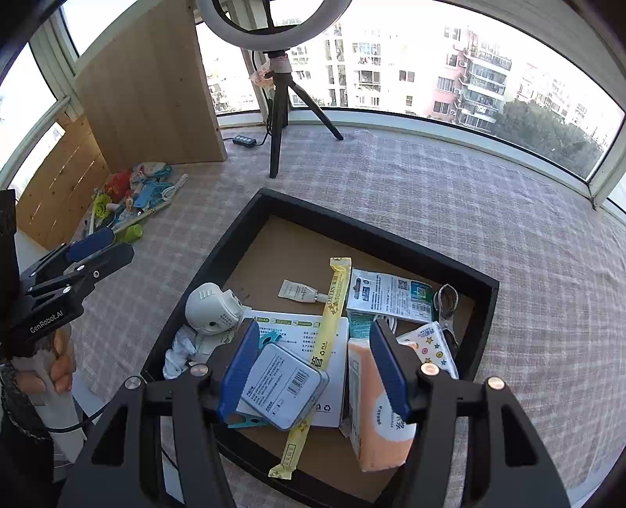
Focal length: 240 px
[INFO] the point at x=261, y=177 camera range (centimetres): 41.9
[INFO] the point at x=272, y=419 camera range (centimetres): 18.6
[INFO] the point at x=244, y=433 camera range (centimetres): 23.2
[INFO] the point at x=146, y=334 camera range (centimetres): 31.0
